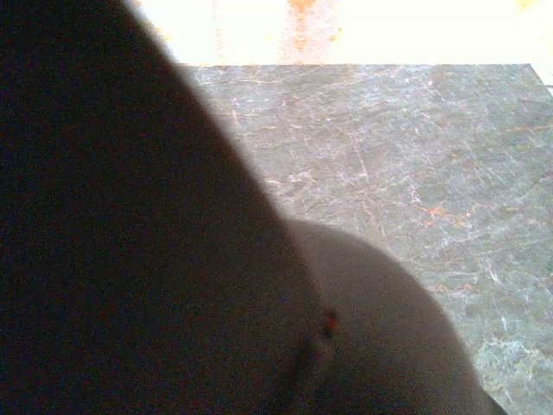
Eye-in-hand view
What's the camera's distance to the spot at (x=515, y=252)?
Roughly 32.2 cm.
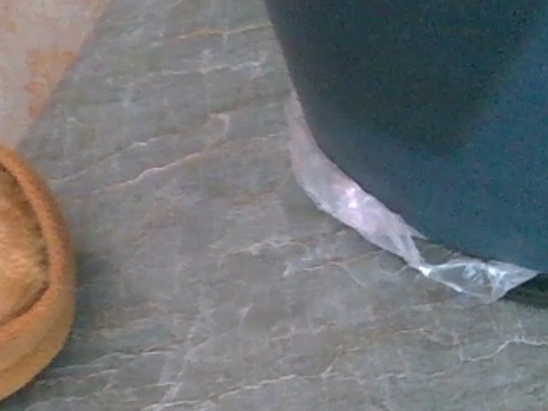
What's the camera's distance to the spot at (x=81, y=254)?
Roughly 29.0 cm.
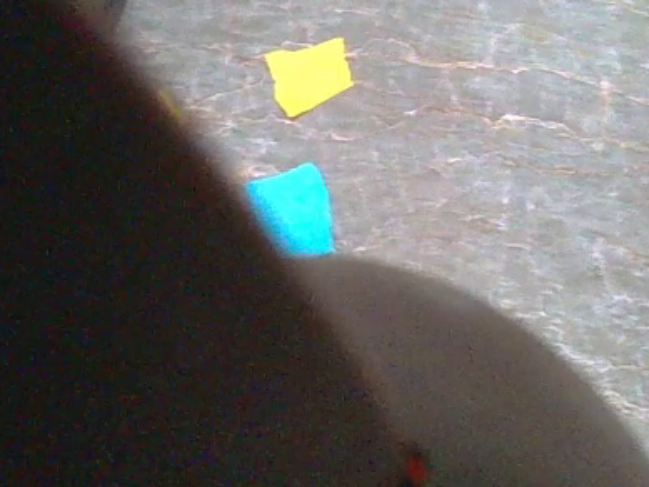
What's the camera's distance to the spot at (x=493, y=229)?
Roughly 31.8 cm.
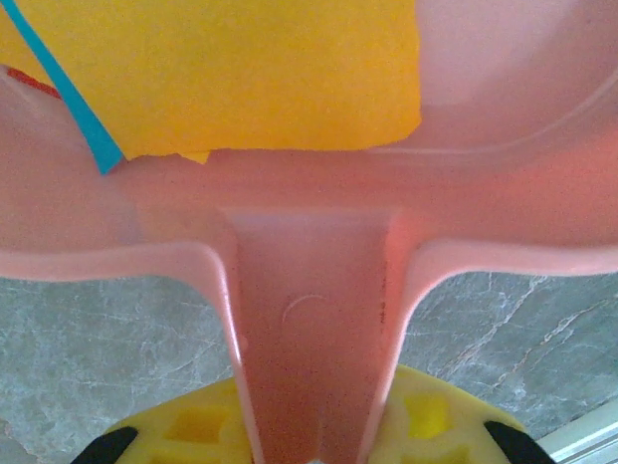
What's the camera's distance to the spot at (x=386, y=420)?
Roughly 6.7 cm.
